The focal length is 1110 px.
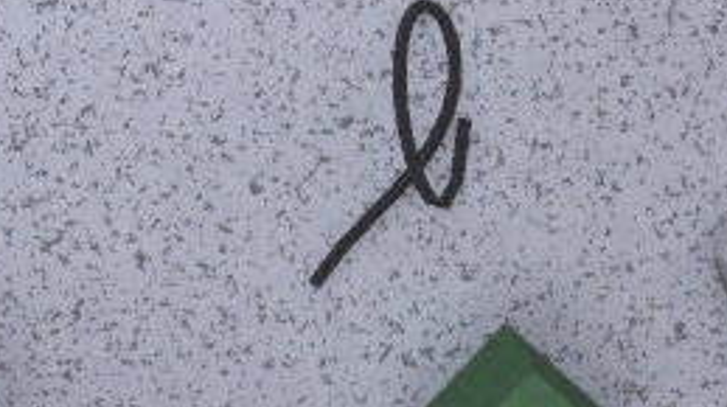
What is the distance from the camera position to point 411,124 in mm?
341

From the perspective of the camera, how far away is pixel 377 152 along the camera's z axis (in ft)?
1.131

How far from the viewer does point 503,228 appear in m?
0.350

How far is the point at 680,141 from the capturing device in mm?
347

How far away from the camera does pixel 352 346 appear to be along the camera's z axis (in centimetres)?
35.5
